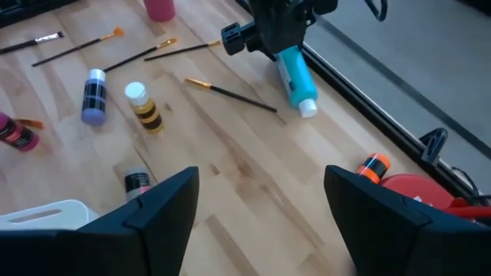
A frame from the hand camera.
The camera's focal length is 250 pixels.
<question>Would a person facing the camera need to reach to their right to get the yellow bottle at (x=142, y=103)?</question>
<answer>yes</answer>
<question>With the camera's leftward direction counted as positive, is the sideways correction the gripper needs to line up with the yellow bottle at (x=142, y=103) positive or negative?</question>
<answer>positive</answer>
